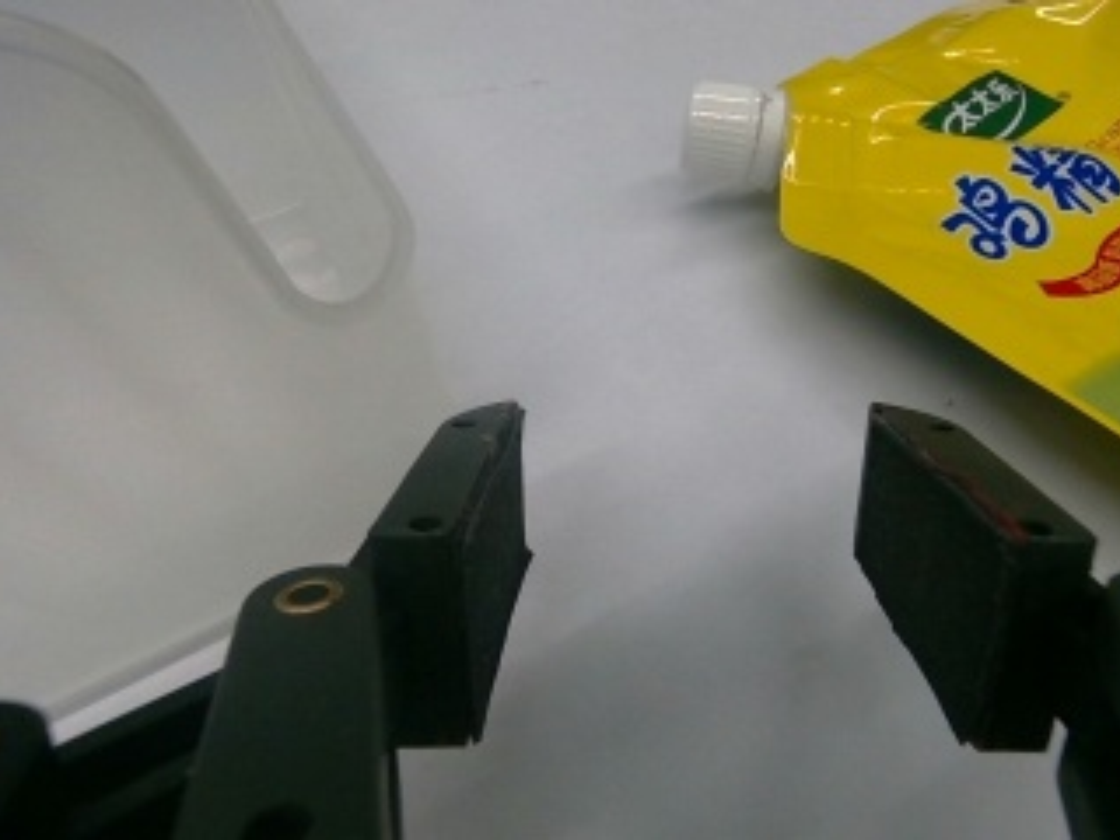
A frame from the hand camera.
How far off is the white screw cap from whoever took this picture? In cm, please. No need to be exact. -> That's 16 cm.
Width of the white screw cap please. In cm, please. No need to be exact. -> Around 2 cm across.
